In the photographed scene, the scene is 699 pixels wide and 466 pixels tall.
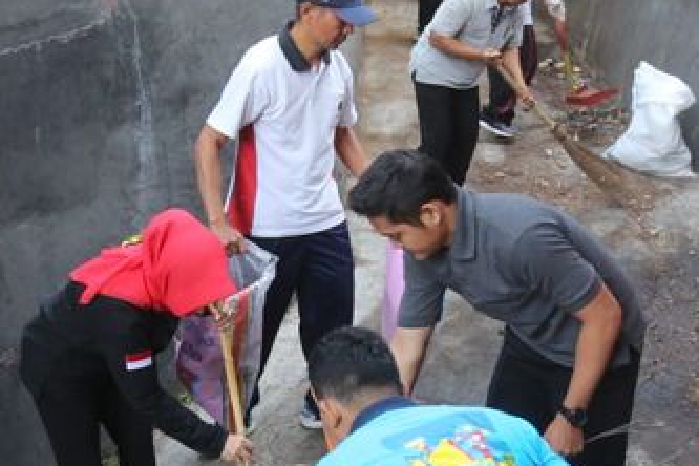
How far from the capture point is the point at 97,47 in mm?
4554

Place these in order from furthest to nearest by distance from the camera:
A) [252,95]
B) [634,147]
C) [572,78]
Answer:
[572,78], [634,147], [252,95]

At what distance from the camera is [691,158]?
7.44m

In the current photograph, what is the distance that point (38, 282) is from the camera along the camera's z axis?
4.21 m

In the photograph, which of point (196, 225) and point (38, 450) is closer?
point (196, 225)

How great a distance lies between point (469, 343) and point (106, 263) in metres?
2.55

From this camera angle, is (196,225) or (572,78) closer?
(196,225)

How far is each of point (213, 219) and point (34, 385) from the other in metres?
1.02

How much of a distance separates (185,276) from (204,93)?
245cm

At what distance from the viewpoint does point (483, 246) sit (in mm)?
2839

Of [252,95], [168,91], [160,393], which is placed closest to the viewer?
[160,393]

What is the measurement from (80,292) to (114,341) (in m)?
0.21

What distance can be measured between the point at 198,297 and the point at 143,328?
0.23m

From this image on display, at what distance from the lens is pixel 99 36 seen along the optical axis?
180 inches

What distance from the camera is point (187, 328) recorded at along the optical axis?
3.79 m

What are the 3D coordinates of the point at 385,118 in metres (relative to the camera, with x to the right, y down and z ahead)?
(0.29, -0.96, 8.91)

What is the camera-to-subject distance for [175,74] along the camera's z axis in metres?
5.16

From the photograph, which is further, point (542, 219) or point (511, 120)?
point (511, 120)

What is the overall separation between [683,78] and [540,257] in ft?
18.8

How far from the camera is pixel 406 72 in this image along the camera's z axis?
10.2 m

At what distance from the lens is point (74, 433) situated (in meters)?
3.50

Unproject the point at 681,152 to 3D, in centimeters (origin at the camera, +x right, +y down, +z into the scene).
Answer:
(227, -54, 732)

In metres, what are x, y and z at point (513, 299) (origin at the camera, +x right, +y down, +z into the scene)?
(0.45, 0.19, 2.91)
